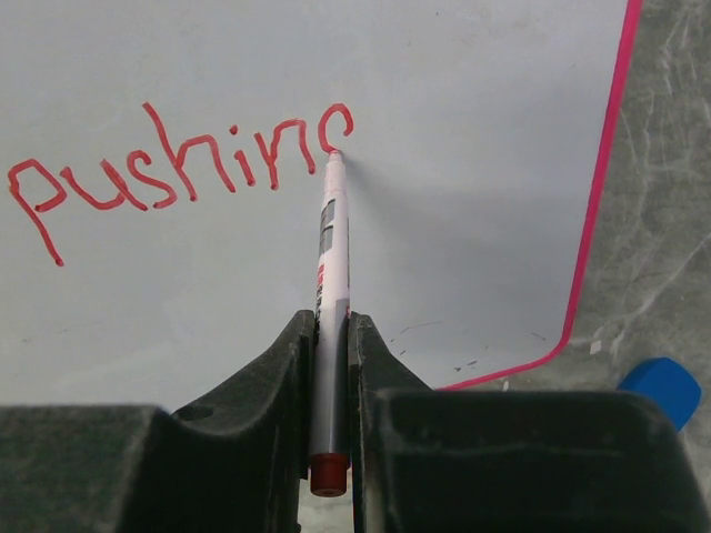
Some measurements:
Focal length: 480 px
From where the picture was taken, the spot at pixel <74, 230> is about 19.6 cm away.
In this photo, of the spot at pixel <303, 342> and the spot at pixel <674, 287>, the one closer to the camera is the spot at pixel <303, 342>.
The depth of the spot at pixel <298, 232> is 21.9 cm.
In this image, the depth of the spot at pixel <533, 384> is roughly 34.9 cm.
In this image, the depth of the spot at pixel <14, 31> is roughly 14.7 cm.
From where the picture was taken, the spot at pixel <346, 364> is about 12.6 cm away.
